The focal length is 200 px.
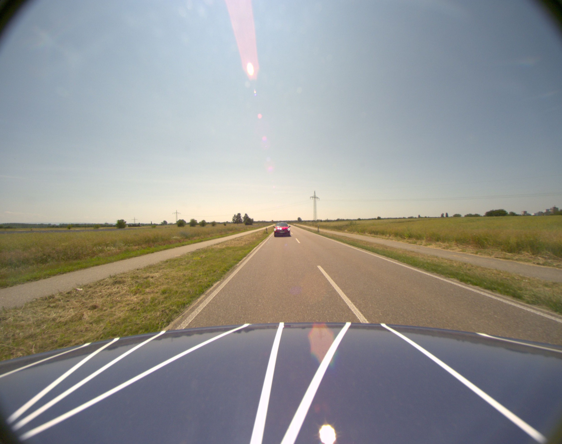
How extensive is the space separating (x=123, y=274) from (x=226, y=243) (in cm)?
942

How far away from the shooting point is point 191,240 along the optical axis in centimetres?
2140

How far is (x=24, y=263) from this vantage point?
8.62 metres

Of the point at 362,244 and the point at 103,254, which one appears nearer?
the point at 103,254

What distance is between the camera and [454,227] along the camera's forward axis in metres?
18.3

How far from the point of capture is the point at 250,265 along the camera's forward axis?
26.2ft

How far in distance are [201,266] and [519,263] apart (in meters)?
13.5

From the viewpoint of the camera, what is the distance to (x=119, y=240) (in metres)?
13.5

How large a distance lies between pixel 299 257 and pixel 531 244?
11.2 meters

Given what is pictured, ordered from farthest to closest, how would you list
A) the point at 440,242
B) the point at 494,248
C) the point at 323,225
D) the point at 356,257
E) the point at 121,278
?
1. the point at 323,225
2. the point at 440,242
3. the point at 494,248
4. the point at 356,257
5. the point at 121,278

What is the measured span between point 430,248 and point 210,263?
14.0m

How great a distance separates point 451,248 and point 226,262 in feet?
43.9

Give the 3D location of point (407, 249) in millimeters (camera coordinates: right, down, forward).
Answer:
(8482, 1686, 13292)

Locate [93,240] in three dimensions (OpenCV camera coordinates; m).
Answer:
(-11.96, 1.03, 12.53)

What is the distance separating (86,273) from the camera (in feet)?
27.5

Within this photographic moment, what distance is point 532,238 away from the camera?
31.2 ft

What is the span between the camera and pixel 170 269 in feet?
26.7

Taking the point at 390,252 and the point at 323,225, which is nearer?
the point at 390,252

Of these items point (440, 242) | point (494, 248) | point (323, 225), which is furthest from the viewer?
point (323, 225)

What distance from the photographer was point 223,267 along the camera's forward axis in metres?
7.52

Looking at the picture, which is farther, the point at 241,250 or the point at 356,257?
the point at 241,250

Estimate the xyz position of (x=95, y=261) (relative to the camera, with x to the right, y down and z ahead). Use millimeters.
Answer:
(-9675, 1923, 10218)

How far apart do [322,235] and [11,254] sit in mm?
22246
